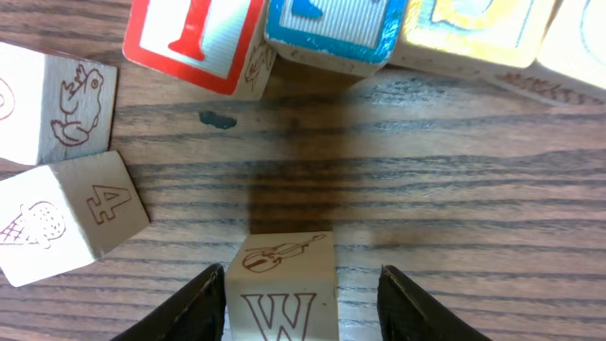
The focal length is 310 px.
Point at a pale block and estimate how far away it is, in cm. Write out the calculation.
Position in the image: (58, 86)
Endpoints: (58, 52), (58, 160)
Apparent size = 160 - 52 = 108 px
Actual size: about 3.0 cm
Distance = focal length * actual size / apparent size = 310 * 3.0 / 108 = 8.6 cm
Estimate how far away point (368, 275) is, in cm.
11.2
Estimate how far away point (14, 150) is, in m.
0.08
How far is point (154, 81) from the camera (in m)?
0.10
